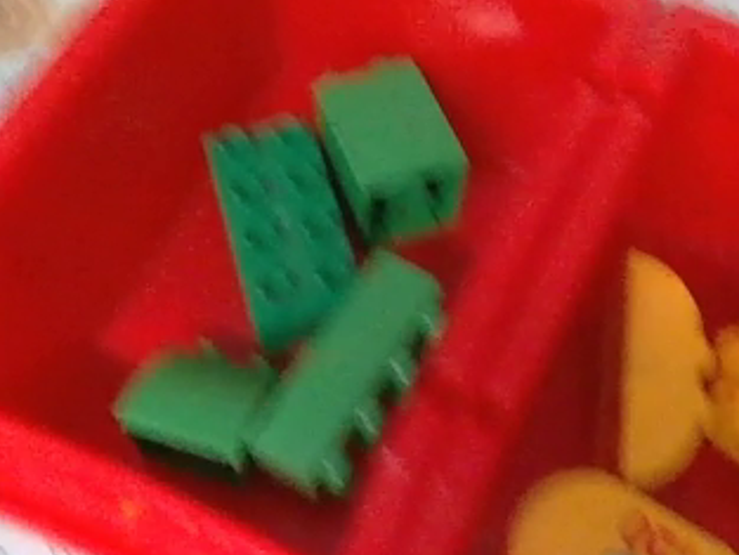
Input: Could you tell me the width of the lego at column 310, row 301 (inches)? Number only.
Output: 1.3
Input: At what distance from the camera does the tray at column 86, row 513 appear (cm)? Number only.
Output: 21.4
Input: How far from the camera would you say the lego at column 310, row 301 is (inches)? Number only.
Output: 9.9
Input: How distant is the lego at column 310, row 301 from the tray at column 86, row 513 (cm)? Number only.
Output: 8.0
